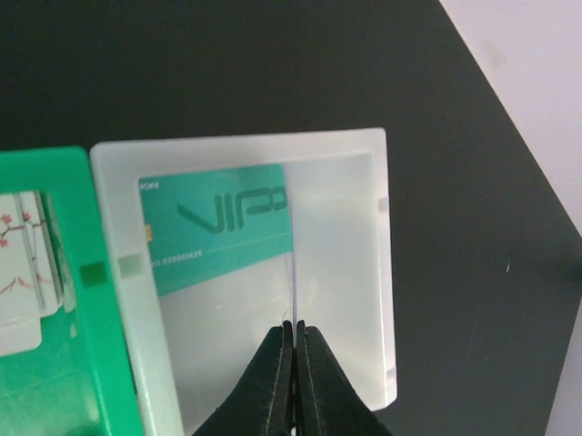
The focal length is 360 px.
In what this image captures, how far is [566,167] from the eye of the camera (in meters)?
0.440

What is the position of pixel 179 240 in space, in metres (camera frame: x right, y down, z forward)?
(-0.056, 0.010, 0.177)

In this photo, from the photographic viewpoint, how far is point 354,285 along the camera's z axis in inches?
7.42

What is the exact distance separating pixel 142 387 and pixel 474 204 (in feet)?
1.174

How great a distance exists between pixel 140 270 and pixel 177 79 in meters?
0.118

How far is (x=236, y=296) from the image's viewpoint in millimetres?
211

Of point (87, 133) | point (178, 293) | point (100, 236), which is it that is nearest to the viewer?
point (100, 236)

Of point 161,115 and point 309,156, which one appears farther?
point 161,115

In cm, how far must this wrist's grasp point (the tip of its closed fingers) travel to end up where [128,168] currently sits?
6.7

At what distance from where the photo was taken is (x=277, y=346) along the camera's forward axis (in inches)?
3.01

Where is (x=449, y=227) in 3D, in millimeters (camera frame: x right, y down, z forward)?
(154, 6, 345)

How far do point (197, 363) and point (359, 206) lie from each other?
0.126m

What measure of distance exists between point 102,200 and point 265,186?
11.3cm

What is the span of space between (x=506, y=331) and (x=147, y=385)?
0.472 m

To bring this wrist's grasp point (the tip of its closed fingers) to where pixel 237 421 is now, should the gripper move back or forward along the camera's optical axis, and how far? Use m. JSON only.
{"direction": "back", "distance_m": 0.045}

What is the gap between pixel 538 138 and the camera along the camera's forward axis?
0.414 metres

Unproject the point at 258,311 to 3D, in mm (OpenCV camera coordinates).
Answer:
(-21, 56, 221)

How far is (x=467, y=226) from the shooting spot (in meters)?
0.366

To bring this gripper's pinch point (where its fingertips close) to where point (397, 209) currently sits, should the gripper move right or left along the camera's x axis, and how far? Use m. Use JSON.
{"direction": "right", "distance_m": 0.088}

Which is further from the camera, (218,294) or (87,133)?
(218,294)

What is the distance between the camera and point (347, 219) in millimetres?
182

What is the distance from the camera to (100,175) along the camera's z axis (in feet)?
0.313

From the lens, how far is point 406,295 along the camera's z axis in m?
0.316

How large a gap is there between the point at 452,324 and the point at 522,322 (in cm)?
18.4

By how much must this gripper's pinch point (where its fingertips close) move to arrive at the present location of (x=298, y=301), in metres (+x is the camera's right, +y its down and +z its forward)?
(0.004, 0.018, 0.131)

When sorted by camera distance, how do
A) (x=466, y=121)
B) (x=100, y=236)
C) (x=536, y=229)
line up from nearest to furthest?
(x=100, y=236) < (x=466, y=121) < (x=536, y=229)
